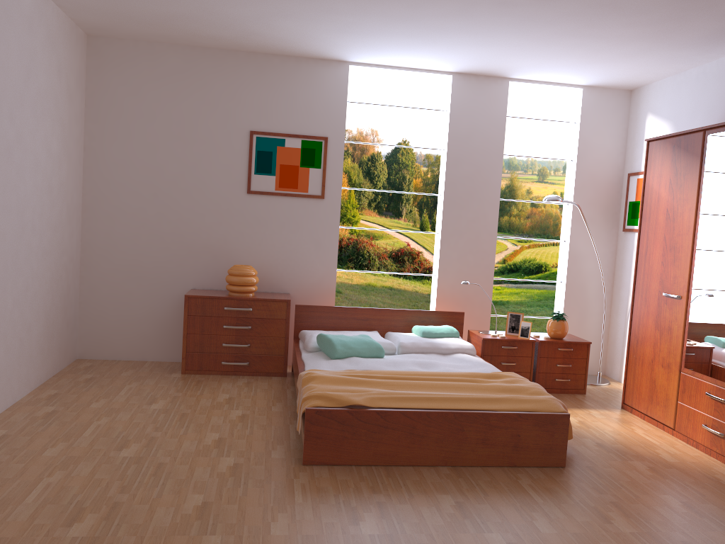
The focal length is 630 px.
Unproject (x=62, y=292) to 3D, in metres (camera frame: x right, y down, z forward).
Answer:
(-2.24, 0.15, 4.70)

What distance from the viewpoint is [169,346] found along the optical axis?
5.24 meters

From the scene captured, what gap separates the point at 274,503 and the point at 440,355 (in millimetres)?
2179

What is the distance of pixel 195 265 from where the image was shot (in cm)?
522

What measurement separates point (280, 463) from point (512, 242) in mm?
5039

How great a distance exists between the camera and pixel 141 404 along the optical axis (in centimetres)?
404

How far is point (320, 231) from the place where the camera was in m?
5.34

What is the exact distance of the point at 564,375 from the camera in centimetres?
501

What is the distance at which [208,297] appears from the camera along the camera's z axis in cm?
485

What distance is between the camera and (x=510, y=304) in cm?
758

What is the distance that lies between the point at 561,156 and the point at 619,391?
3.20m

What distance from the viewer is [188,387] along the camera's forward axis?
4503mm

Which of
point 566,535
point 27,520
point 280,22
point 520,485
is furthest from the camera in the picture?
point 280,22

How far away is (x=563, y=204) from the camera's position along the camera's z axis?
18.7 ft

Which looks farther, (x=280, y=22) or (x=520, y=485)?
(x=280, y=22)

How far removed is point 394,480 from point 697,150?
2829 mm

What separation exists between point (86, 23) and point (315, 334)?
2.86m

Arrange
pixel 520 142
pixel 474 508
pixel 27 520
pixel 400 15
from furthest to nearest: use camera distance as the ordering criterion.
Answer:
1. pixel 520 142
2. pixel 400 15
3. pixel 474 508
4. pixel 27 520

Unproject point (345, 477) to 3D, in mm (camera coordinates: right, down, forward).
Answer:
(-85, 1010, 3084)

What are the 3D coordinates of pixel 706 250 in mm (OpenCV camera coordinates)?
(2116, -133, 3858)

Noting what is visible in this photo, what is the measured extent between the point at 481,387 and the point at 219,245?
8.54 feet

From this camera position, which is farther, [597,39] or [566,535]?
[597,39]

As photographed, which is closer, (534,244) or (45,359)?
(45,359)
